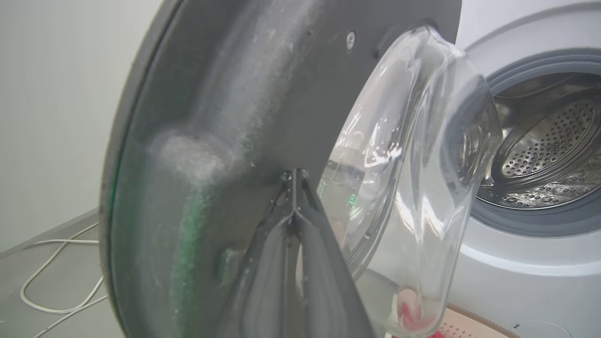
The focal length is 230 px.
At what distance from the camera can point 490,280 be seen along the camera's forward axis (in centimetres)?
49.2

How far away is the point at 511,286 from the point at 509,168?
264 mm

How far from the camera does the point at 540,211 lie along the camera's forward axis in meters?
0.44

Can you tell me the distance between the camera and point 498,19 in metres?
0.33

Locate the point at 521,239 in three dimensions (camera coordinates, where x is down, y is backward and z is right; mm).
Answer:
(154, -445, 454)

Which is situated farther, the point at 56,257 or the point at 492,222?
the point at 56,257

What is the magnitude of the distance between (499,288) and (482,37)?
52.3 cm

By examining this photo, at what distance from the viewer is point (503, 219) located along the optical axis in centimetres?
45.2

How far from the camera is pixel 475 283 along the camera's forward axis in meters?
0.51

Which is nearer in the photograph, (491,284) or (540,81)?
(540,81)

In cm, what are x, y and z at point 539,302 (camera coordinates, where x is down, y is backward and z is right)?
(29.8, -45.5, 51.8)

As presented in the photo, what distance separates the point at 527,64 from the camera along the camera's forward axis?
34.5 cm

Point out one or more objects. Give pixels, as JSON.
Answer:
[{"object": "washing machine door", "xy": [225, 94]}]

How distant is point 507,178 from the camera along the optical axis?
1.461ft

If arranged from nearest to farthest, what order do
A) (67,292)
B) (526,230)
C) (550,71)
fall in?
(550,71), (526,230), (67,292)

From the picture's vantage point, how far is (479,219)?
0.47 m

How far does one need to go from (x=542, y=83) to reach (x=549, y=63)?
0.102 feet

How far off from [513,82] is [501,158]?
0.505 feet
